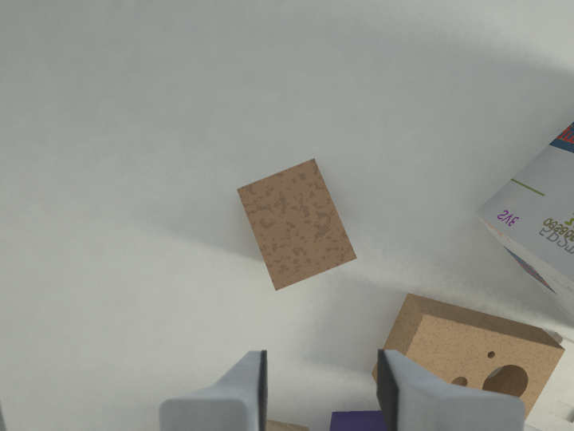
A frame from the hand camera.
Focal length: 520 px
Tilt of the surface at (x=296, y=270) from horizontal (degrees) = 35°
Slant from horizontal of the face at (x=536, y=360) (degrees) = 0°
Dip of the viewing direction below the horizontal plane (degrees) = 69°
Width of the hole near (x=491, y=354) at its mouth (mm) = 5 millimeters
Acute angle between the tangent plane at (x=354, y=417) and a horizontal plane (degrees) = 90°
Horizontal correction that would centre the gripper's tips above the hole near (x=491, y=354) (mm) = 174 millimeters
